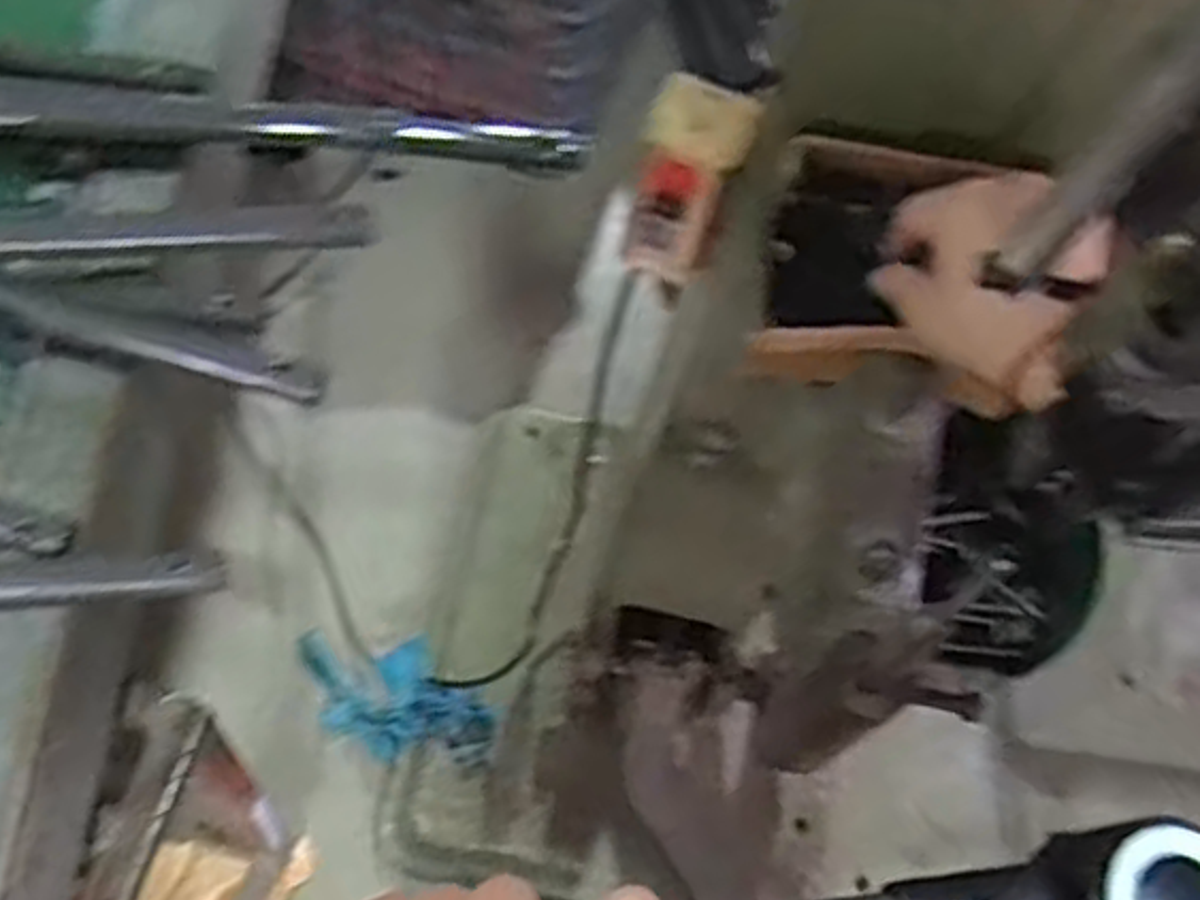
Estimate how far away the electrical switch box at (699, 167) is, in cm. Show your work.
Opposite edges: (718, 85), (633, 269)
Actual size ≈ 10.9 cm
Apparent size = √((718 - 633)² + (269 - 85)²) = 203 px
Focal length ≈ 1250 px
Distance from the camera = focal length · actual size / apparent size = 1250 · 10.9 / 203 = 67.1 cm
